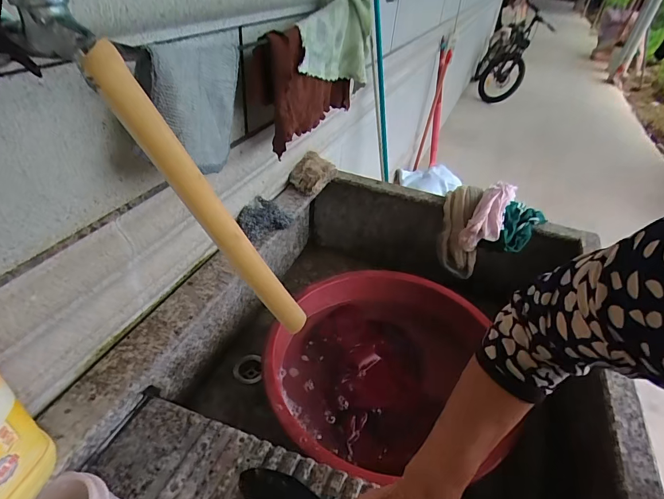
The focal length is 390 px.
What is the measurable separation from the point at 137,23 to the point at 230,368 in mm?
536

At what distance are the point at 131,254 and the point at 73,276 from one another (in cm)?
6.7

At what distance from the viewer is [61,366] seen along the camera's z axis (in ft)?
1.318

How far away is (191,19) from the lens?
16.50 inches

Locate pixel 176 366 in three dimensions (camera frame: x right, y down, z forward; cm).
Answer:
(-23.2, 17.4, 57.7)

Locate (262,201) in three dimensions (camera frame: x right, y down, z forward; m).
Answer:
(-0.119, -0.083, 0.667)

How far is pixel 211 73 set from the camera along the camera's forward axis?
0.395 metres

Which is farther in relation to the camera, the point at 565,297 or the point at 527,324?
the point at 527,324

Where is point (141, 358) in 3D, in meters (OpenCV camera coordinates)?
(-0.223, 0.127, 0.453)

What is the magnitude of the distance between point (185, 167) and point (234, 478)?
0.361m

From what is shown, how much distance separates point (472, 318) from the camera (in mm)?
669

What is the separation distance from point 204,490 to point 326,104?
604 millimetres

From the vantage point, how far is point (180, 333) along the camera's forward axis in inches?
19.10

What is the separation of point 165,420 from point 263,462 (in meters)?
0.147

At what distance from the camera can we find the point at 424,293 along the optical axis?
2.301 ft

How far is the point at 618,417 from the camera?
0.432 meters

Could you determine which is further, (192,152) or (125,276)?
(125,276)

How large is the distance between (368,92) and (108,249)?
82.0 cm

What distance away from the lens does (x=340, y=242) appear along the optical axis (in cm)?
92.6

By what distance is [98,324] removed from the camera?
0.432 meters

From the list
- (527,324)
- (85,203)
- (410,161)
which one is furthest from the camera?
(410,161)

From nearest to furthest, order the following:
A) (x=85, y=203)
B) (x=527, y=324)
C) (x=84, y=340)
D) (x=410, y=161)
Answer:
1. (x=527, y=324)
2. (x=85, y=203)
3. (x=84, y=340)
4. (x=410, y=161)
